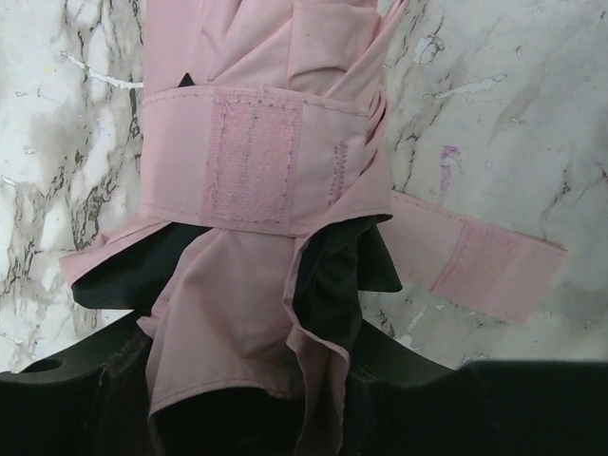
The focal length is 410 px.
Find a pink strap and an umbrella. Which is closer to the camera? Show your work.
Pink strap: at (486, 266), depth ~ 14.0 cm
Umbrella: at (242, 258), depth ~ 8.7 cm
Depths: 8.7 < 14.0
Closer to the camera: umbrella
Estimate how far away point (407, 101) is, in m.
0.130
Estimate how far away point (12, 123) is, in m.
0.157
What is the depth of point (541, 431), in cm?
3.1
